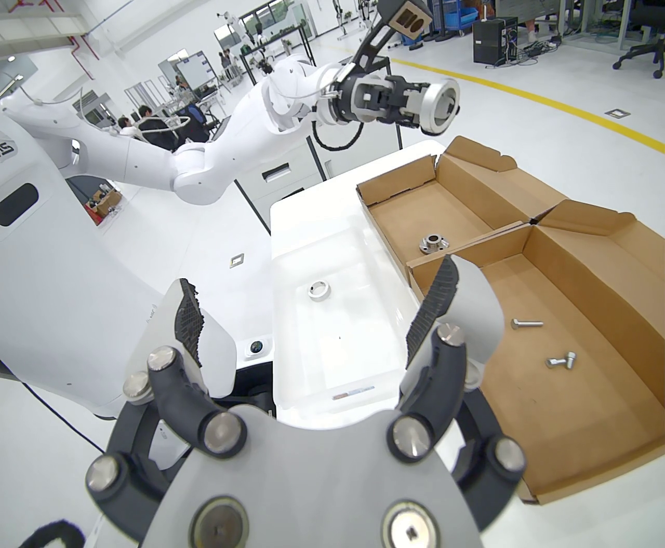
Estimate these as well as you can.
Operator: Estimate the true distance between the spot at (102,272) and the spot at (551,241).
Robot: 68.2 cm.
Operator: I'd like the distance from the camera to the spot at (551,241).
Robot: 36.2 cm.
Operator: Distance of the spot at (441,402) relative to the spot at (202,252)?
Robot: 260.9 cm.
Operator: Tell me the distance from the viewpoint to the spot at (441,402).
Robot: 6.1 cm.
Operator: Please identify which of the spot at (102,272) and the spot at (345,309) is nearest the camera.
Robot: The spot at (102,272).
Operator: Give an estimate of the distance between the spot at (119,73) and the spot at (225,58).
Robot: 241.6 cm.
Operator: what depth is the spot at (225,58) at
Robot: 473.3 cm.
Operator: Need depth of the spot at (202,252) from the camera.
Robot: 238.7 cm.
